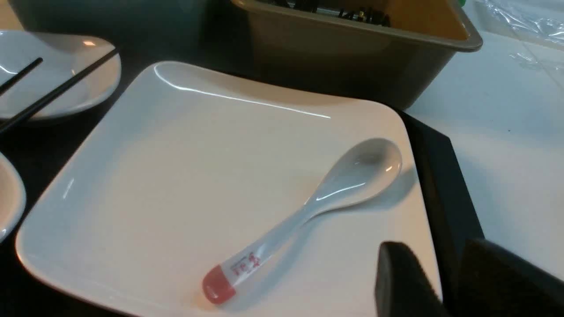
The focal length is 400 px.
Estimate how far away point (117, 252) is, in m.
0.24
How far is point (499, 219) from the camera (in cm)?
31.1
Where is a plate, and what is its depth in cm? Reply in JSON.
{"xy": [208, 153], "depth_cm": 31.3}
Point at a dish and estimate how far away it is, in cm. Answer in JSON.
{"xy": [12, 189], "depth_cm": 23.4}
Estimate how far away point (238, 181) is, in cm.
29.6
